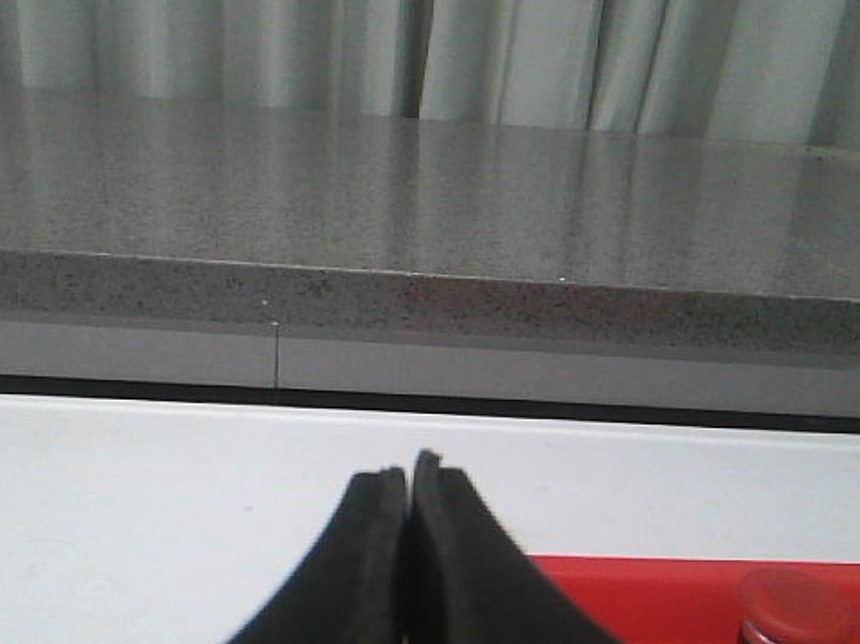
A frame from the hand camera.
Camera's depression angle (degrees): 22
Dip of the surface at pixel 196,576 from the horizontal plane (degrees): 0
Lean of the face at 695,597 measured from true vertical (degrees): 24
